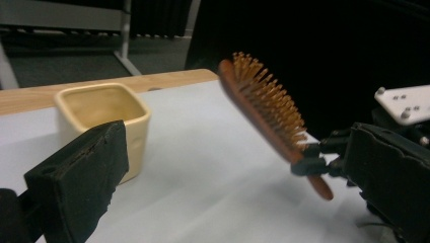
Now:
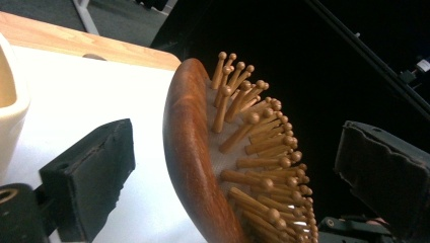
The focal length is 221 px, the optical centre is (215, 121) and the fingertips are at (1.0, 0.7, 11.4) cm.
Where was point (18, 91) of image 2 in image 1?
[144, 108]
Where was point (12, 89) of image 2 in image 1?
[140, 109]
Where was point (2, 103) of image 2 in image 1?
[135, 116]
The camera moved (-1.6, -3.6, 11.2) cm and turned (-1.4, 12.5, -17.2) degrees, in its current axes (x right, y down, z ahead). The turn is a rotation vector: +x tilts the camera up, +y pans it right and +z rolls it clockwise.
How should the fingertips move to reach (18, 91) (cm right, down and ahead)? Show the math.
Match in image 1: (144, 108)
Lens distortion: small
With the camera's turn undone = (144, 108) rotated by (1.4, -12.5, 17.2) degrees = (95, 71)
Disparity in x = 95 - 18 = 77 px
Pixels from centre = 95 - 215 = -120 px
Depth = (focal length * move right - pixels from centre * move ahead) / disparity = (221 * (-1.6) - (-120) * 11.2) / 77 = (-353.6 - (-1344)) / 77 = 990.4 / 77 = 12.9 cm
Right of the camera = (x - centre x) * depth / focal length = (18 - 215) * 12.9 / 221 = -11.5 cm
Down from the camera = (y - centre y) * depth / focal length = (91 - 121) * 12.9 / 221 = -1.8 cm
From the fingertips = (right, down, depth) - fingertips = (-11.5, -1.8, 12.9) - (1.0, 0.7, 11.4) = (-12.5, -2.5, 1.5) cm
Between the fingers? no
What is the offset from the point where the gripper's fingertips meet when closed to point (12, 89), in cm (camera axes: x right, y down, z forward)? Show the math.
Match in image 1: (140, 109)
Lens distortion: small
With the camera's turn undone = (140, 109) rotated by (1.4, -12.5, 17.2) degrees = (90, 70)
Disparity in x = 90 - 12 = 78 px
Pixels from centre = 90 - 215 = -125 px
Depth = (focal length * move right - pixels from centre * move ahead) / disparity = (221 * (-1.6) - (-125) * 11.2) / 78 = (-353.6 - (-1400)) / 78 = 1046.4 / 78 = 13.4 cm
Right of the camera = (x - centre x) * depth / focal length = (12 - 215) * 13.4 / 221 = -12.3 cm
Down from the camera = (y - centre y) * depth / focal length = (89 - 121) * 13.4 / 221 = -1.9 cm
From the fingertips = (right, down, depth) - fingertips = (-12.3, -1.9, 13.4) - (1.0, 0.7, 11.4) = (-13.3, -2.6, 2.0) cm
Between the fingers? no
